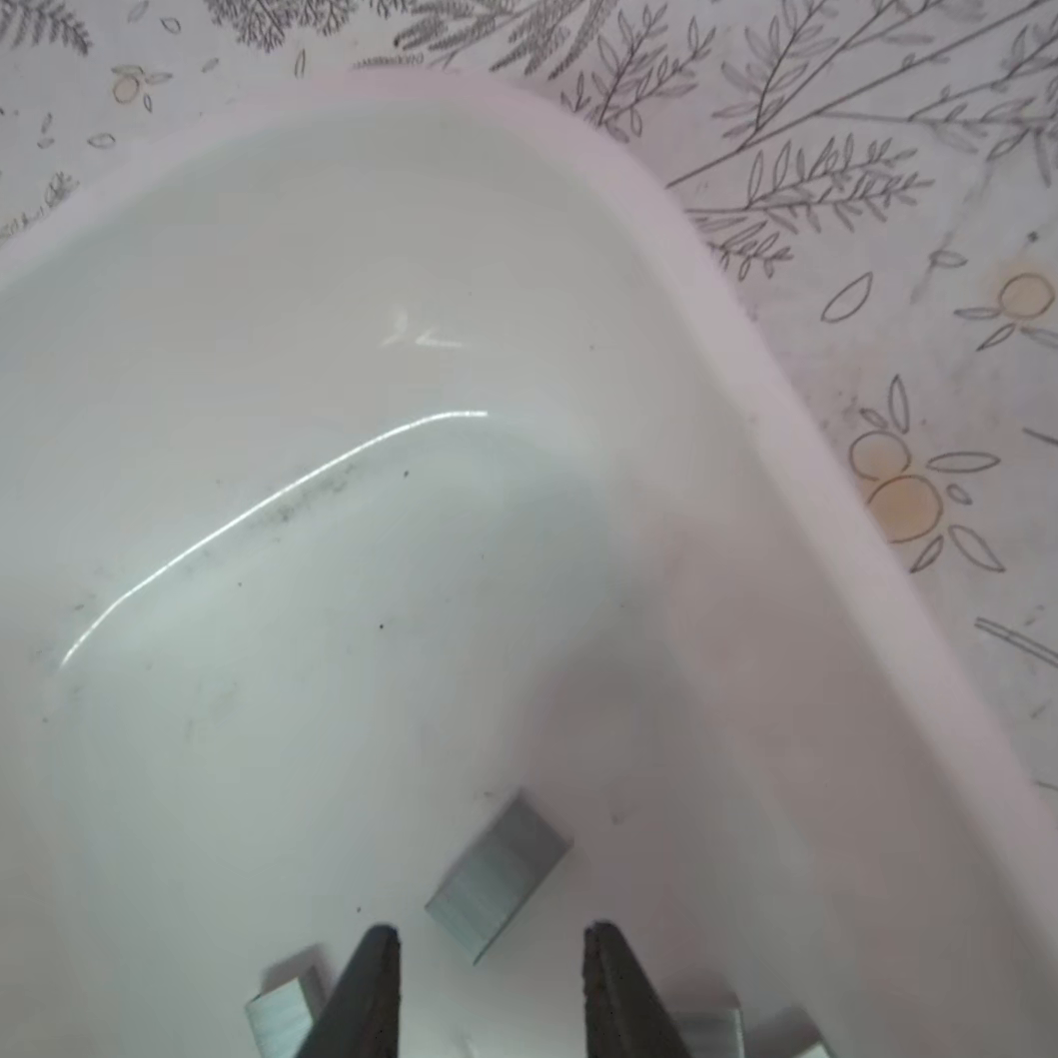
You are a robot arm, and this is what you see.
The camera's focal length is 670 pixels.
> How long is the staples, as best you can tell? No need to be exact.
Roughly 3 centimeters
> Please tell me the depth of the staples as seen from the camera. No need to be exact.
Roughly 12 centimeters
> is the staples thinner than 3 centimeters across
Yes
